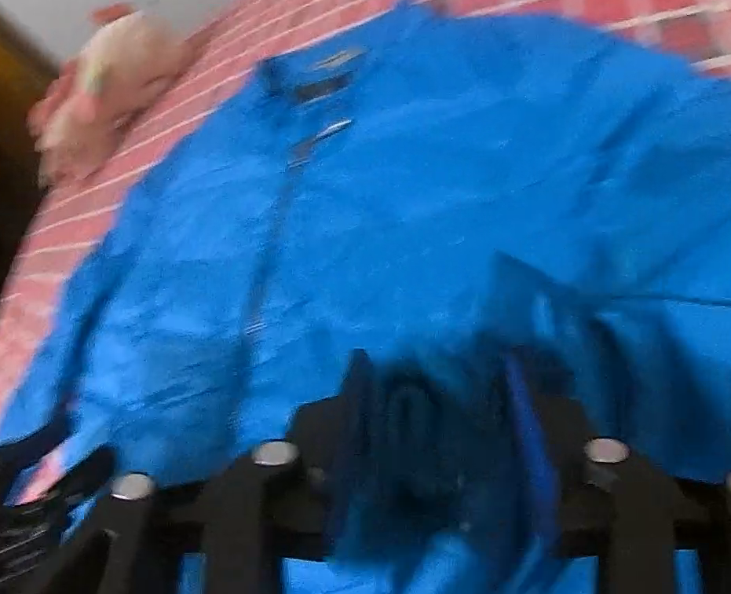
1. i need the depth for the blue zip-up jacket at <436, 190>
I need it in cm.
Estimated at 24.8 cm.
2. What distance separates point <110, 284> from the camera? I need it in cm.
I'd estimate 40.1 cm.
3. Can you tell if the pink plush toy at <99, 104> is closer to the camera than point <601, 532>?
No.
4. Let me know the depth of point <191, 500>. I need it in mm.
76 mm or so.
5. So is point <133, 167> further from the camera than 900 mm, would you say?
No.
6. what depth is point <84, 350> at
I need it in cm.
Approximately 39.3 cm.
